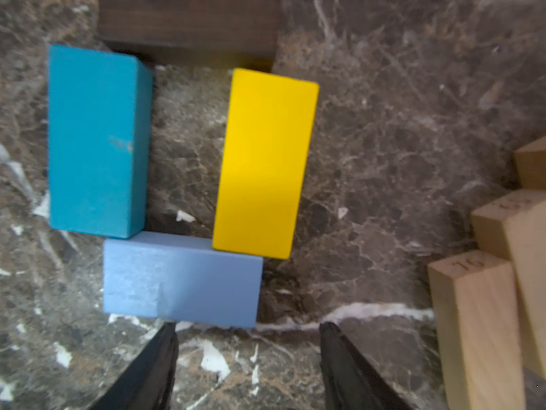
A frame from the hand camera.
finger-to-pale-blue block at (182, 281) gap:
3.5 centimeters
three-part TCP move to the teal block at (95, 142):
left: 5.4 centimeters, up: 7.0 centimeters, forward: 1.8 centimeters
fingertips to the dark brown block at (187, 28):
11.0 centimeters
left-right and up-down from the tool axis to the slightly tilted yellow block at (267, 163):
right: 0.6 centimeters, up: 6.4 centimeters
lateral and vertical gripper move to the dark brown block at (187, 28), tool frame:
left: 2.1 centimeters, up: 10.3 centimeters
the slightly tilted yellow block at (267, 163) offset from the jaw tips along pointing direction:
1.7 centimeters
